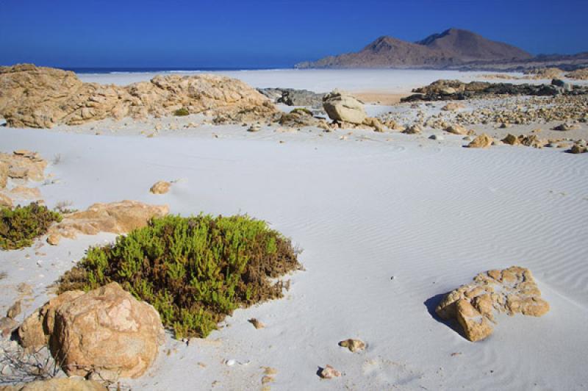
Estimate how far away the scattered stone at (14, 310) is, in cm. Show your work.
Edges: (5, 316), (21, 301)
Real size ≈ 20.1 cm
Apparent size = sqrt((21 - 5)^2 + (316 - 301)^2) = 22 px
Focal length ≈ 400 px
Distance = focal length * real size / apparent size = 400 * 20.1 / 22 = 365.5 cm
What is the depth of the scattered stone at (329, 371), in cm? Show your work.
Edges: (318, 376), (338, 370)
Real size ≈ 17.0 cm
Apparent size = sqrt((338 - 318)^2 + (376 - 370)^2) = 21 px
Distance = focal length * real size / apparent size = 400 * 17.0 / 21 = 323.8 cm
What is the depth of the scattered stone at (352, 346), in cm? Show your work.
Edges: (338, 343), (365, 347)
Real size ≈ 25.2 cm
Apparent size = sqrt((365 - 338)^2 + (347 - 343)^2) = 27 px
Distance = focal length * real size / apparent size = 400 * 25.2 / 27 = 373.3 cm
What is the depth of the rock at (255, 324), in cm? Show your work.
Edges: (251, 318), (261, 328)
Real size ≈ 14.6 cm
Apparent size = sqrt((261 - 251)^2 + (328 - 318)^2) = 14 px
Distance = focal length * real size / apparent size = 400 * 14.6 / 14 = 417.1 cm
